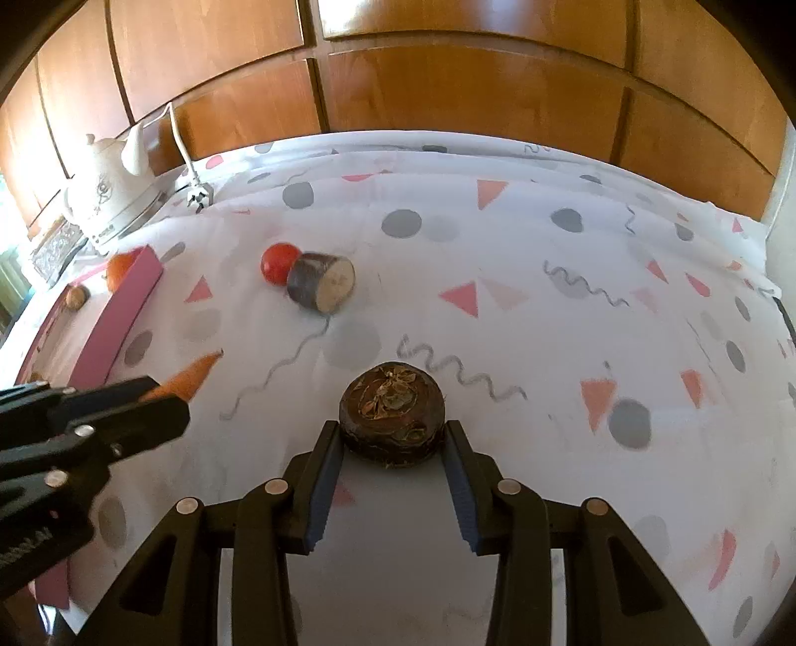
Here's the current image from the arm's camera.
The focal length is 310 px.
If a sonar at the camera pinged, whose echo would come back first, the red fruit near x=280, y=256 or the dark brown round root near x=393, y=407?

The dark brown round root

With only the camera's flash lighting them and equally reflective surfaces, which should I tell someone will look dimmer, the dark brown round root or the red fruit near x=280, y=256?

The red fruit

If y counts upward from the bottom of the image, does max(y of the red fruit near x=280, y=256, y of the dark brown round root) equal the y of the red fruit near x=280, y=256?

Yes

